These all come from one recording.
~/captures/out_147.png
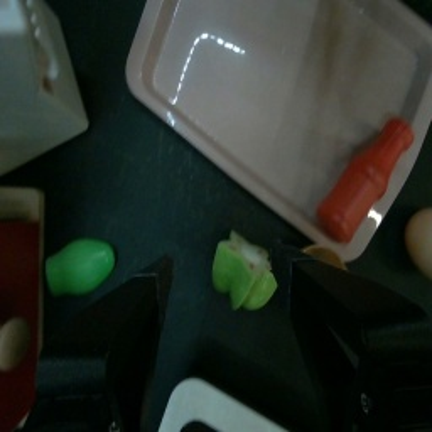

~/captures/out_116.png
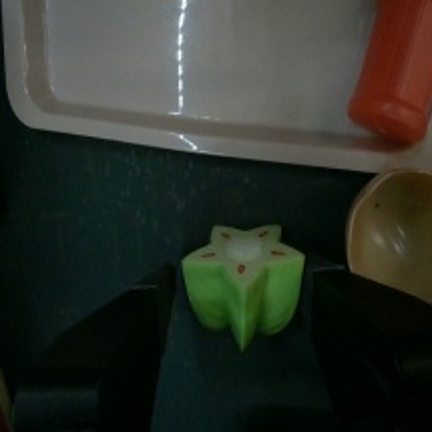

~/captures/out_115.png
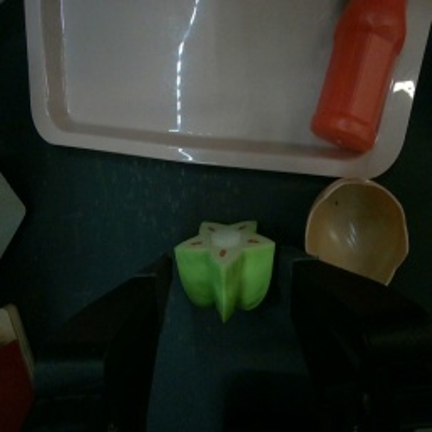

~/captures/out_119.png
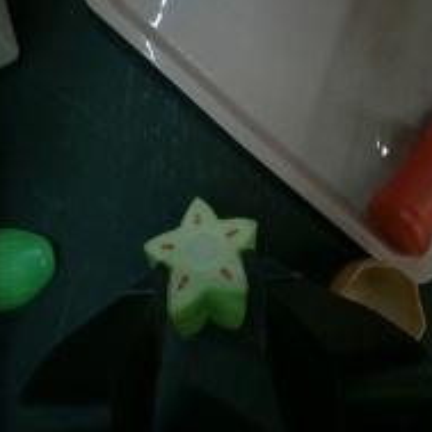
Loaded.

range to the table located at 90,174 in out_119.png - 7.2 inches
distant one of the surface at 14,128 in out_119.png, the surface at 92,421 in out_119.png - The surface at 14,128 in out_119.png
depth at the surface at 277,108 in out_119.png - 7.1 inches
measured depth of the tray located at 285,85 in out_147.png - 8.0 inches
